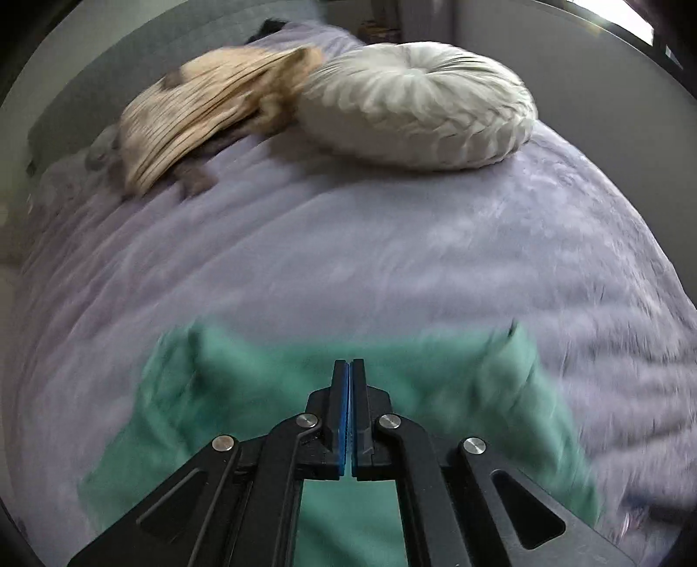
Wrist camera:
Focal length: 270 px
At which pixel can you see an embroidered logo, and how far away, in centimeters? I can't spot any embroidered logo.
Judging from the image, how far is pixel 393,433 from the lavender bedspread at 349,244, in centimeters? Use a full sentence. The 3D distance between pixel 393,433 and the lavender bedspread at 349,244 comes to 20.3 centimeters.
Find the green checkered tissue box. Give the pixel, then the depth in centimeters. This image doesn't seem to have a green checkered tissue box in it.
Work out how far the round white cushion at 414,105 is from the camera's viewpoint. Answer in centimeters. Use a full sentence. The camera is separated from the round white cushion at 414,105 by 22.3 centimeters.
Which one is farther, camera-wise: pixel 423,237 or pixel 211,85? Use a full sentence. Comparing pixel 211,85 and pixel 423,237, the more distant object is pixel 211,85.
